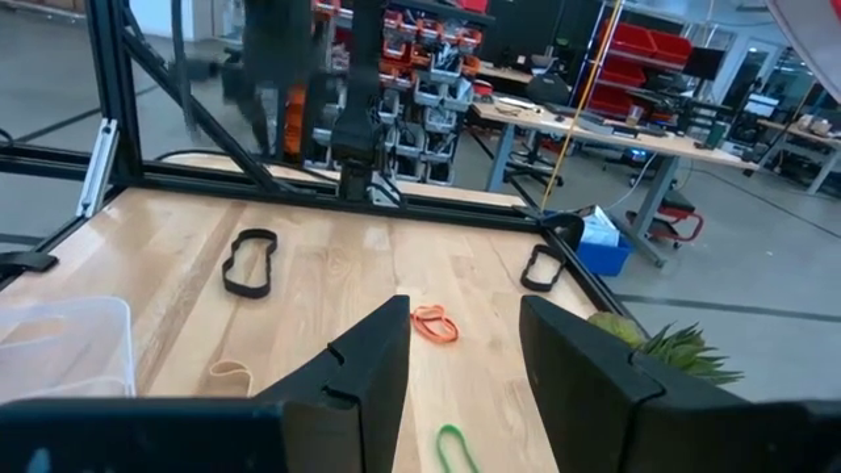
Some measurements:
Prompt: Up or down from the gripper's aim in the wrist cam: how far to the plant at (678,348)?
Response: down: 18.2 centimeters

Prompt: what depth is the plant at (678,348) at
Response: about 39.9 centimeters

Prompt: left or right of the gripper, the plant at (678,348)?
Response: right

